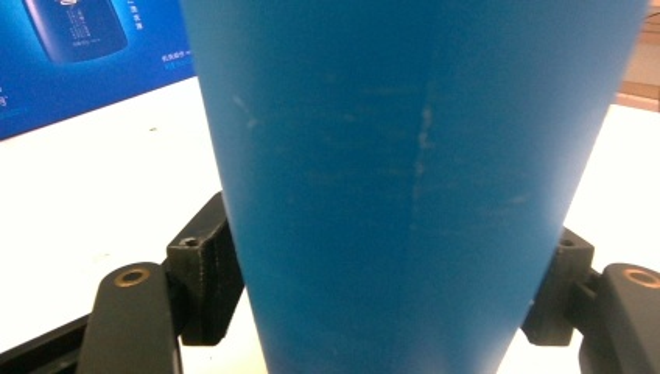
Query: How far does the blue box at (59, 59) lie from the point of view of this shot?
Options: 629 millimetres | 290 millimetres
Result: 290 millimetres
